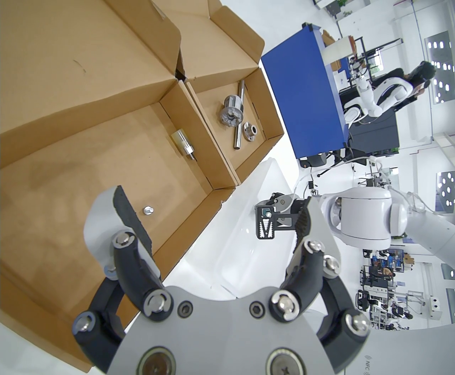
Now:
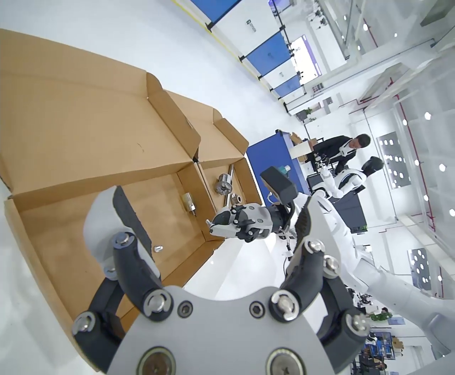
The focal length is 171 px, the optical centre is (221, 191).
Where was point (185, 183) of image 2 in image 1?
[173, 115]
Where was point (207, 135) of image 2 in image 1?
[200, 37]
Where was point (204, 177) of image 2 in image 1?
[197, 103]
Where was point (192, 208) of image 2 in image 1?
[189, 150]
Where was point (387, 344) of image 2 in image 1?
[398, 259]
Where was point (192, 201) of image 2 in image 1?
[187, 141]
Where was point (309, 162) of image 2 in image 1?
[343, 72]
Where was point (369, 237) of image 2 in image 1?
[398, 159]
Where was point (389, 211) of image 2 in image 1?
[425, 131]
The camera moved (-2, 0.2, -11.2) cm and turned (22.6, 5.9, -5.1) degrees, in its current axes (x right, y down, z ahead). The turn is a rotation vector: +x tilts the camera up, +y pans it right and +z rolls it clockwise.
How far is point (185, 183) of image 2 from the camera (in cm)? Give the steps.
Match in image 1: (173, 115)
Lens distortion: small
Corrected for the turn = (173, 115) rotated by (-22.6, -5.9, 5.1) degrees = (162, 181)
Disparity in x = 162 - 185 = -23 px
Pixels from centre = 162 - 221 = -59 px
Depth = (focal length * move right - pixels from centre * move ahead) / disparity = (171 * (-2) - (-59) * (-11.2)) / (-23) = (-342 - 660.8) / (-23) = -1002.8 / (-23) = 43.6 cm
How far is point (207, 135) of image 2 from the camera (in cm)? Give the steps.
Match in image 1: (200, 37)
Lens distortion: too large to triangulate
Estimated depth: about 58.1 cm
